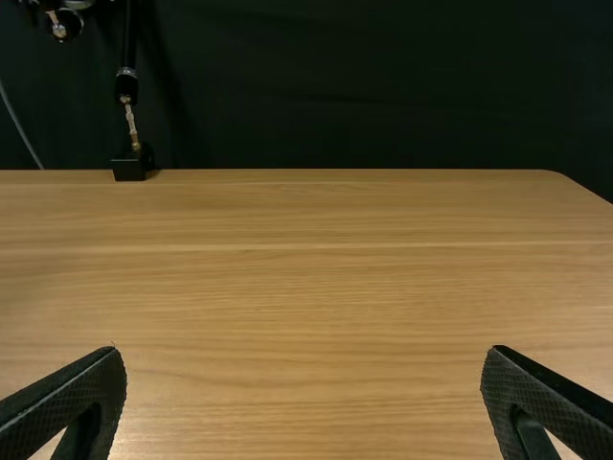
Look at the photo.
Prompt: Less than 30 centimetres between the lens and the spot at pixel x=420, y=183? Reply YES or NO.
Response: NO

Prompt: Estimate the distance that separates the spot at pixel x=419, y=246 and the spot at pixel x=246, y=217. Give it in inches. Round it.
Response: Best guess: 8 inches.

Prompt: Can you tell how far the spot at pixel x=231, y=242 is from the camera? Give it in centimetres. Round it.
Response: About 43 centimetres.

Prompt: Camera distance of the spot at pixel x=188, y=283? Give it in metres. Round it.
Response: Its depth is about 0.36 metres.

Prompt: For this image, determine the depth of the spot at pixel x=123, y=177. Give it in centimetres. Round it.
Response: Roughly 57 centimetres from the viewpoint.

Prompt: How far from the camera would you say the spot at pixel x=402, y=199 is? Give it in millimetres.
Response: Depth: 526 millimetres.

